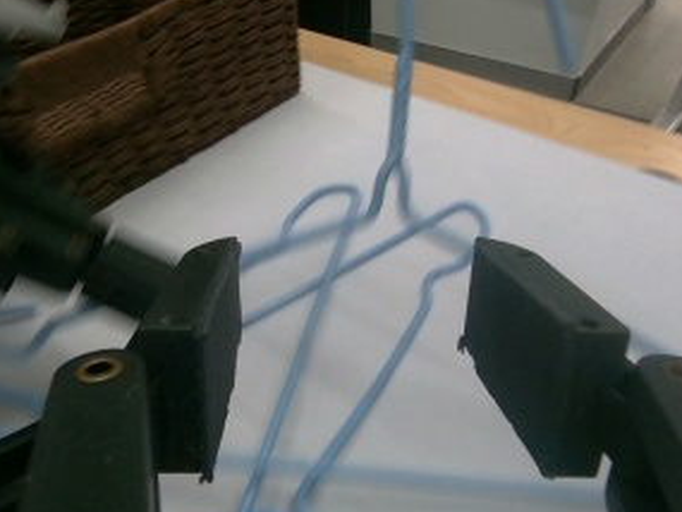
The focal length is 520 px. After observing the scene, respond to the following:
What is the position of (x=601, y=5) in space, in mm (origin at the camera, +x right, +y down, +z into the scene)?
(771, -744, 1583)

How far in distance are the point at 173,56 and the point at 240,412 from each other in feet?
0.781

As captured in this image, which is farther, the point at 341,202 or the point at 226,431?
the point at 341,202

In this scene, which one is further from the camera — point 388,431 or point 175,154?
point 175,154

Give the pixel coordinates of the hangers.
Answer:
[398,87]

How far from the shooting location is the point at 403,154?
1.268 ft

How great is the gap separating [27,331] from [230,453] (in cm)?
14.2

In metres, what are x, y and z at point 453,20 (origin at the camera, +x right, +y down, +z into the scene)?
(0.382, -0.808, 1.799)

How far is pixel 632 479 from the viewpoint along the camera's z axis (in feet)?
0.222

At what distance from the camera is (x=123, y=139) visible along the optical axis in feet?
1.120

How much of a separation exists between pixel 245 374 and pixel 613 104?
1731 mm

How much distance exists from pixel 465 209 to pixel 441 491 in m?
0.182

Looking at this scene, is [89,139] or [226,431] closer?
[226,431]

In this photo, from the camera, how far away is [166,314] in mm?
72

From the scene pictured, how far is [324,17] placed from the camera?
4.204 feet

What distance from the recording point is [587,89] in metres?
1.715

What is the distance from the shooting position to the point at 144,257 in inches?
8.39

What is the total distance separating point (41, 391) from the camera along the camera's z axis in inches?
9.93
